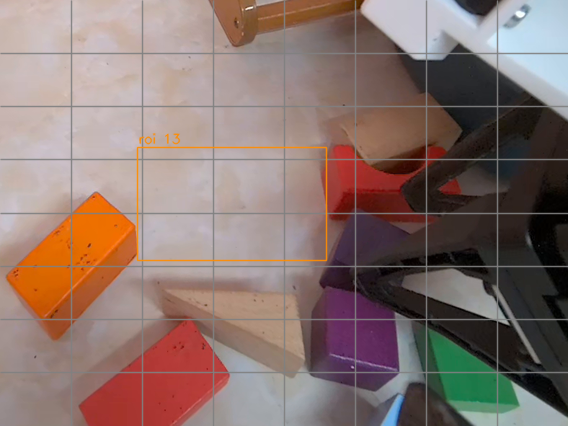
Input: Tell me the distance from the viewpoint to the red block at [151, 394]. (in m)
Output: 0.210
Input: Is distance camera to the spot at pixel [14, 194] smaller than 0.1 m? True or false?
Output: false
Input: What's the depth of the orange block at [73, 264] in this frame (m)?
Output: 0.214
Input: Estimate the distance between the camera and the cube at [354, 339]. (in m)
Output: 0.226
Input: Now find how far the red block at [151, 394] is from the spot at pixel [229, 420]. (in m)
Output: 0.037
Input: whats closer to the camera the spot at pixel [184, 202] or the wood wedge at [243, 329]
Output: wood wedge at [243, 329]
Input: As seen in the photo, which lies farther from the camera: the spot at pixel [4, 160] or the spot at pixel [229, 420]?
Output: spot at pixel [4, 160]
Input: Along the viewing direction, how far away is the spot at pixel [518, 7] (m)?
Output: 0.146
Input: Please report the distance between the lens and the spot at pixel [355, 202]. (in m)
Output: 0.273
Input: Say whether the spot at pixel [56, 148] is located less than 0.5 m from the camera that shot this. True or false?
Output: true
